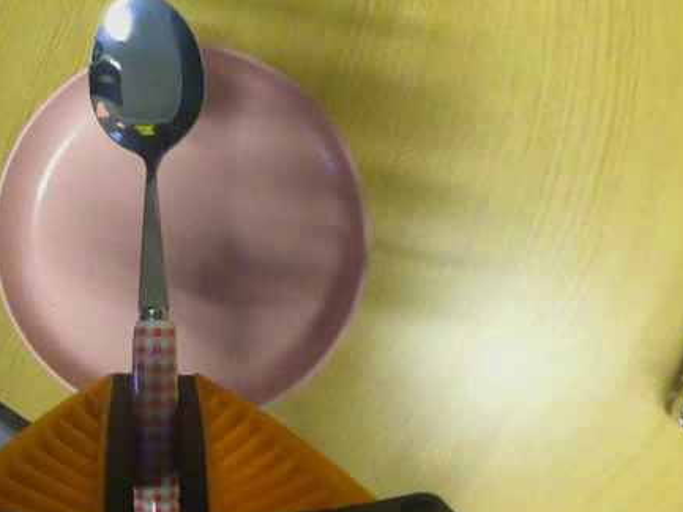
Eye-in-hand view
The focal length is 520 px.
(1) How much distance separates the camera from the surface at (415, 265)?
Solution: About 255 mm.
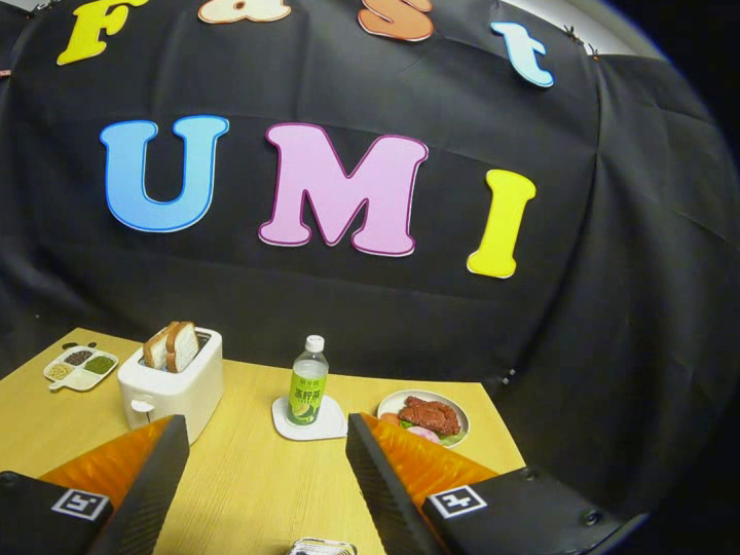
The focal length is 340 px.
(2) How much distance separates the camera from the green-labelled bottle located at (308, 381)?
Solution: About 524 mm.
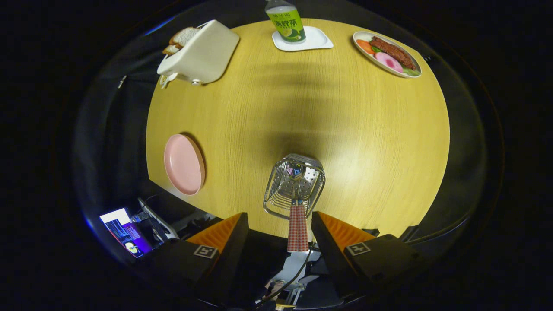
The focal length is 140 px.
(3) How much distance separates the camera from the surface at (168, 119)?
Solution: About 400 mm.
